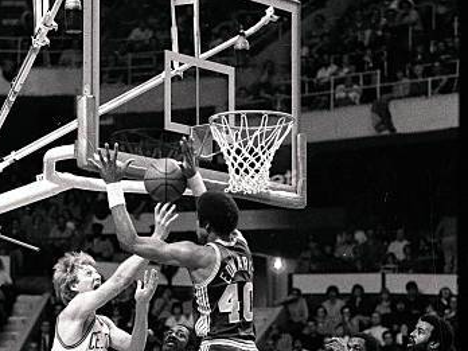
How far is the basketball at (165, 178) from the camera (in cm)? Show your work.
Endpoints: (164, 158), (164, 203)
Actual size ≈ 27.7 cm
Apparent size = 203 − 158 = 45 px
Focal length ≈ 1470 px
Depth = focal length × actual size ÷ apparent size = 1470 × 27.7 ÷ 45 = 904.9 cm
